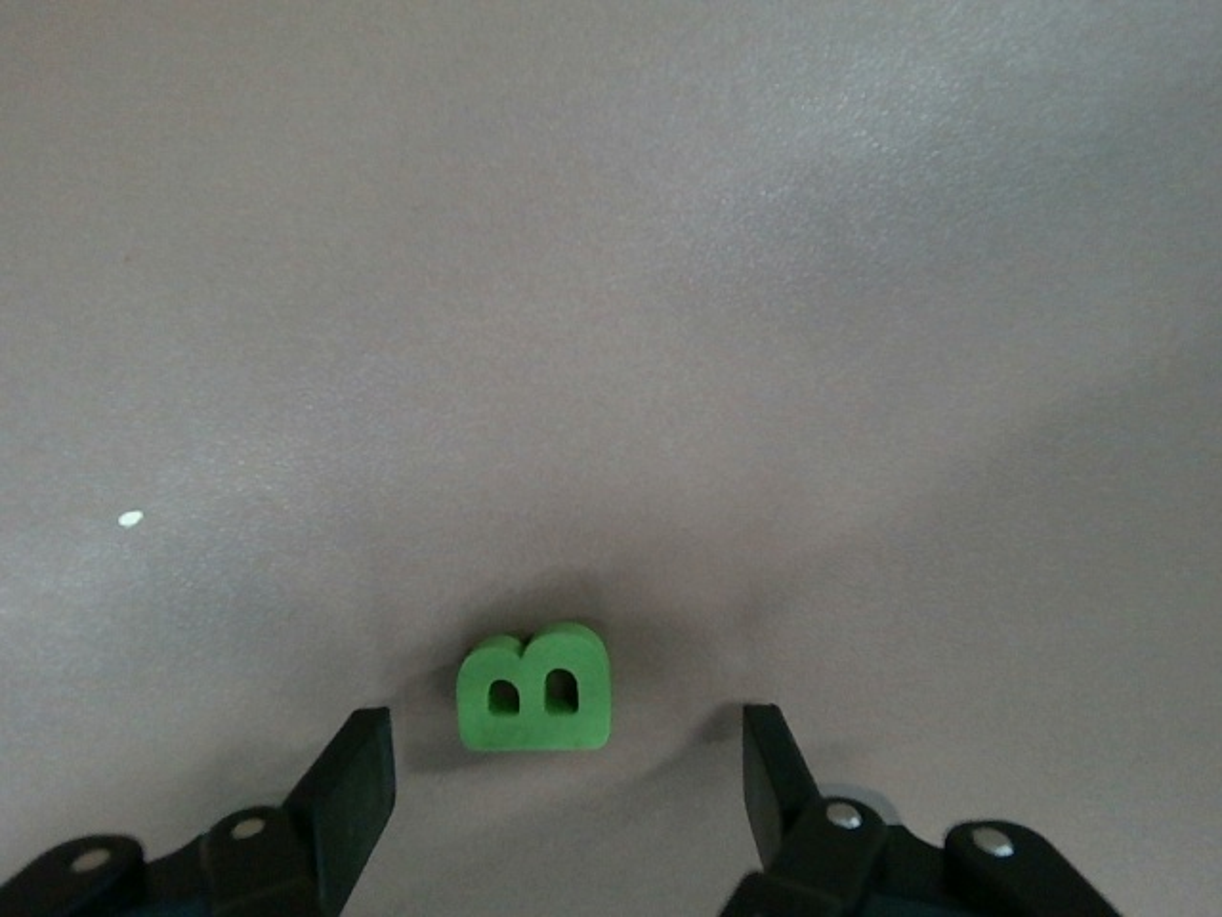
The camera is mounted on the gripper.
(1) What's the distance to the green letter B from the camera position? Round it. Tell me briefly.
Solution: I'd say 6 in.
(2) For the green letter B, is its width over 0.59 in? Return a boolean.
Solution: True
